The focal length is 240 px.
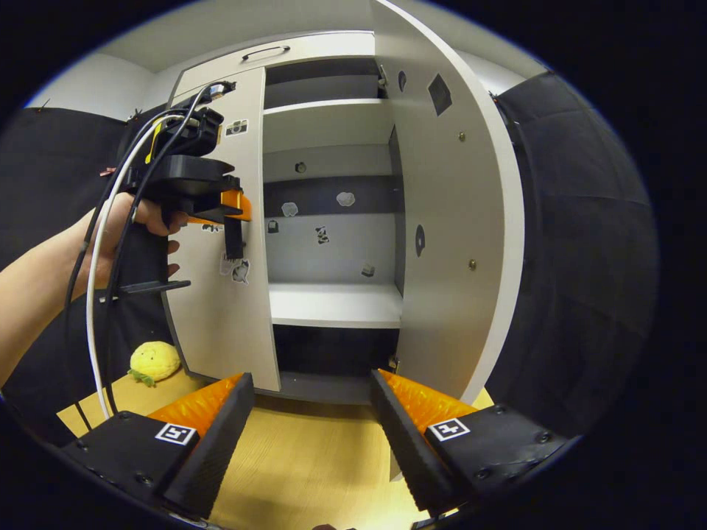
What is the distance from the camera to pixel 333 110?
1.203 feet

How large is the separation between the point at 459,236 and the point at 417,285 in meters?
0.130

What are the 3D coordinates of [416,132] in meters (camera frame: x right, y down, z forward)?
(0.081, -0.172, 0.226)

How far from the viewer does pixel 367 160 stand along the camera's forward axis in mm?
561

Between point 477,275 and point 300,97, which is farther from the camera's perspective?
point 300,97

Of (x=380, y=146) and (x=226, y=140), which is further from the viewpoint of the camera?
(x=380, y=146)

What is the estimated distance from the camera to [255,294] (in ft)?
1.154

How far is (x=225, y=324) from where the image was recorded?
14.40 inches

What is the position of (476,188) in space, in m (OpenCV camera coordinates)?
(0.082, -0.055, 0.129)

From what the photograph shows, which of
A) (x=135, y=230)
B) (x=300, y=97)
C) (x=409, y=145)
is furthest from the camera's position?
(x=300, y=97)

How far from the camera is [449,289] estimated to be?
0.613 feet

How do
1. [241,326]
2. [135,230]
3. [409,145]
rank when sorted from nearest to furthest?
1. [135,230]
2. [409,145]
3. [241,326]

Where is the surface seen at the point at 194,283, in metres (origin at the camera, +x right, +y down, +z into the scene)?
(-0.286, 0.037, 0.355)

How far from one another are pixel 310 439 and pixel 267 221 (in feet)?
2.040

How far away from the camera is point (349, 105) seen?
1.150 ft

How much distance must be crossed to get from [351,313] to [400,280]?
6.69 inches

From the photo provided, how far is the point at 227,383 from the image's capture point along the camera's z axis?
0.117m

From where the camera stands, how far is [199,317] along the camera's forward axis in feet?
1.204

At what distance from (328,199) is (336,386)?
50.3 centimetres

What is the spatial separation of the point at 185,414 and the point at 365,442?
1.470 feet

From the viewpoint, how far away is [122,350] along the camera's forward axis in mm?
628

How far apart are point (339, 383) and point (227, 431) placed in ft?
1.366
